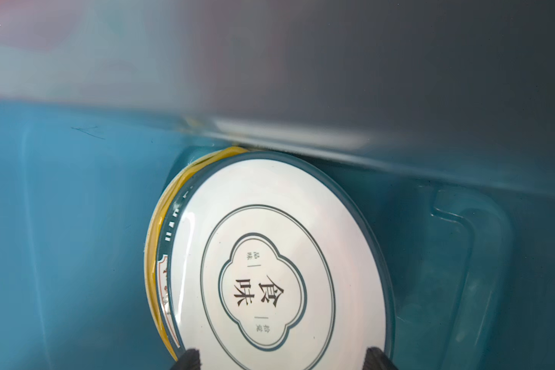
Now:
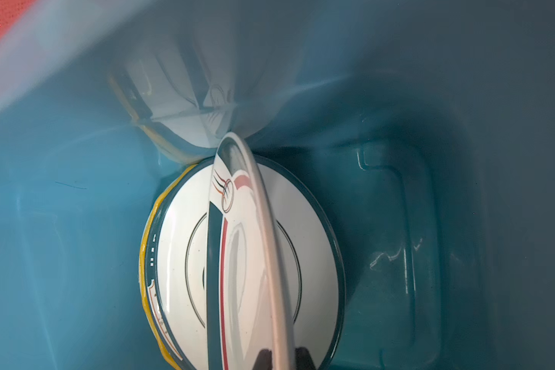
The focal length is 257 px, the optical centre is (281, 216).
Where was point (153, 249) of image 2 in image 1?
[172, 224]
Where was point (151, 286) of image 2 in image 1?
[161, 261]
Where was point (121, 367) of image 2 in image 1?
[110, 333]
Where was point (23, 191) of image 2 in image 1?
[32, 129]
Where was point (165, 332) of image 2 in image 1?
[167, 312]
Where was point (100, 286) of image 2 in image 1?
[102, 246]
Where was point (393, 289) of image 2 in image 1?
[421, 348]
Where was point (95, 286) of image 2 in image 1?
[97, 245]
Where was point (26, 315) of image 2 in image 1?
[17, 266]
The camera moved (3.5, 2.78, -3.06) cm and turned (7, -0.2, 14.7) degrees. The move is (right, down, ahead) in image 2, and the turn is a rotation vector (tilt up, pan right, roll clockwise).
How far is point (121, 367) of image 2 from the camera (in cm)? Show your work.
Same point in image 1: (110, 333)
Lens distortion: small, but non-square pixels can throw off triangulation
Estimated depth ≈ 25.3 cm
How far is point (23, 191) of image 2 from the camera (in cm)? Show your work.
Same point in image 1: (32, 129)
Lens distortion: small, but non-square pixels can throw off triangulation
Estimated depth ≈ 19.7 cm
